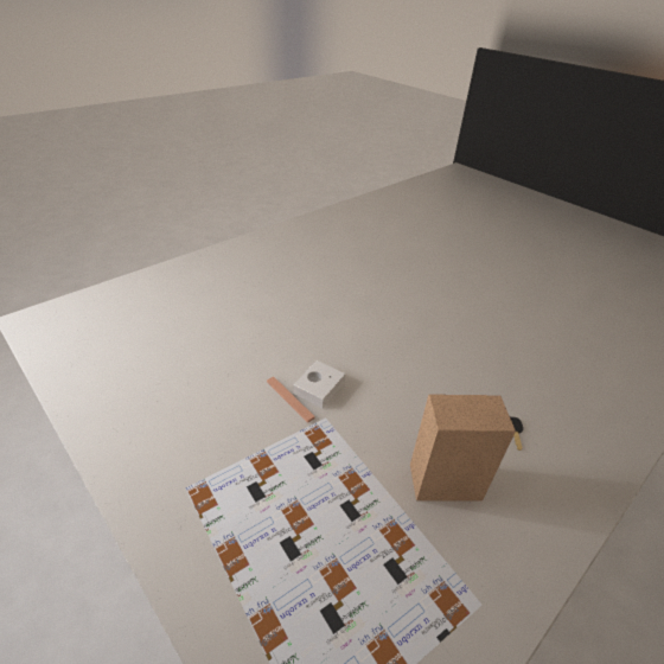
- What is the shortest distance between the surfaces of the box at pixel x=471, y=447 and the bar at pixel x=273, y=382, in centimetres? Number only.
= 14.9
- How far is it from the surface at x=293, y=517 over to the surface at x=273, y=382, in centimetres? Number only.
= 22.1
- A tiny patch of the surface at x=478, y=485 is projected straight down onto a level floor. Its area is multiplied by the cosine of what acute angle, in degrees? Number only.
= 90
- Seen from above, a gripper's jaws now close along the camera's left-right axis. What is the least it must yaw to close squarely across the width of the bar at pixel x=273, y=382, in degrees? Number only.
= 43
